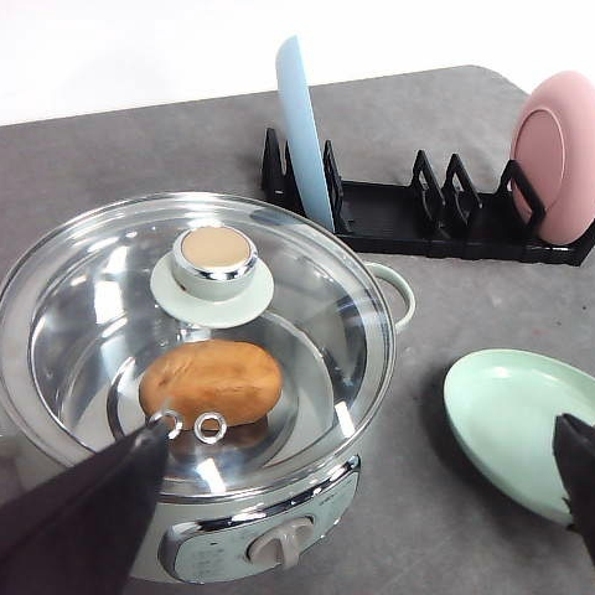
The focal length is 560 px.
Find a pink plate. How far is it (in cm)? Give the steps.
Location: (560, 136)
Endpoints: (540, 85), (590, 223)
Size in pixels = √((590 - 540)² + (223 - 85)²) = 147 px
Actual size ≈ 17.5 cm
Distance = focal length × actual size / size in pixels = 560 × 17.5 / 147 = 66.7 cm
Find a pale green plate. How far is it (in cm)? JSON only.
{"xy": [506, 396], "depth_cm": 55.0}
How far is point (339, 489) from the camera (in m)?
0.334
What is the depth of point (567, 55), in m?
1.350
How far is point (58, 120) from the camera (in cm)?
69.3
